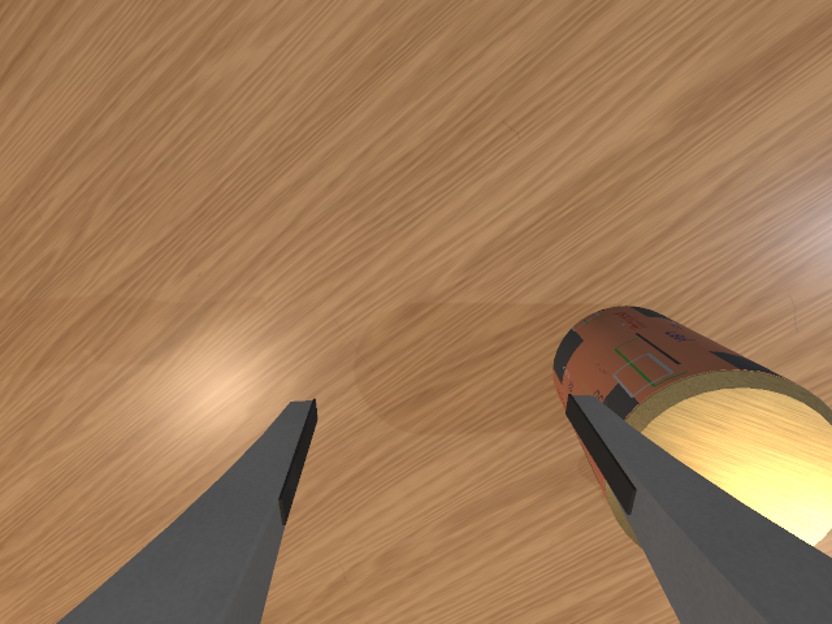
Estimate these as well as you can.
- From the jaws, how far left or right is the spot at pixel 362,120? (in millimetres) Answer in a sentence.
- Measured left/right from the fingertips, the spot at pixel 362,120 sits 31 millimetres left.
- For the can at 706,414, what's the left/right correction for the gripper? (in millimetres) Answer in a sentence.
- To line the gripper up with the can at 706,414, it needs to move 83 millimetres right.
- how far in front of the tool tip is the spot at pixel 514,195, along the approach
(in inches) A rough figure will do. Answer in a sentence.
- The spot at pixel 514,195 lies ahead of the gripper tips, along the gripper axis, by 6 inches.
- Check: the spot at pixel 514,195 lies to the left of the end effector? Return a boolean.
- false
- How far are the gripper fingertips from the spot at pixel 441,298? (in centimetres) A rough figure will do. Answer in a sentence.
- The spot at pixel 441,298 sits 14 centimetres from the gripper's fingertips.
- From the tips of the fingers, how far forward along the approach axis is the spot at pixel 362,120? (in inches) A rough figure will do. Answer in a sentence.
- Ignoring sideways offset, the spot at pixel 362,120 is ahead of the fingertips along the tool axis by 6 inches.
